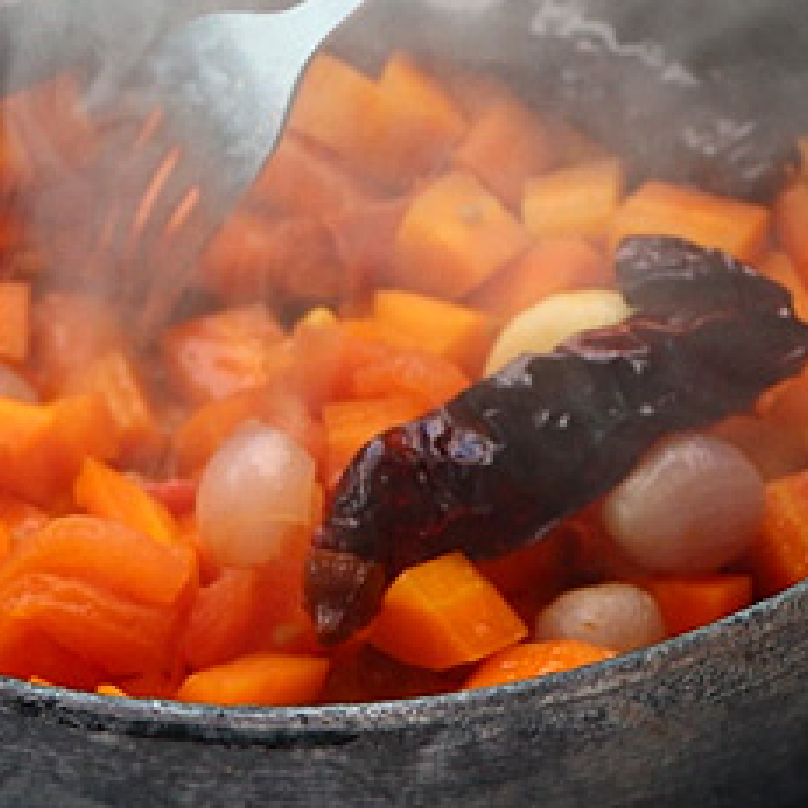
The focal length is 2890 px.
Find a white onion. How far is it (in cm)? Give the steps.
Position in the image: (687, 505)
Opposite edges: (610, 533), (760, 480)
Apparent size = √((760 - 610)² + (533 - 480)²) = 159 px
Actual size ≈ 2.0 cm
Distance = focal length · actual size / apparent size = 2890 · 2.0 / 159 = 36.4 cm
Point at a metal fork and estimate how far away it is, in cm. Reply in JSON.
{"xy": [225, 110], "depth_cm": 40.4}
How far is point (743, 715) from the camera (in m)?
0.294
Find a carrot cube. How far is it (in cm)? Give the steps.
Position in the image: (445, 617)
Opposite edges: (372, 624), (519, 617)
Apparent size = √((519 - 372)² + (624 - 617)²) = 147 px
Actual size ≈ 1.8 cm
Distance = focal length · actual size / apparent size = 2890 · 1.8 / 147 = 35.4 cm
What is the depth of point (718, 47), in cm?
43.8
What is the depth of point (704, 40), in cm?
43.9
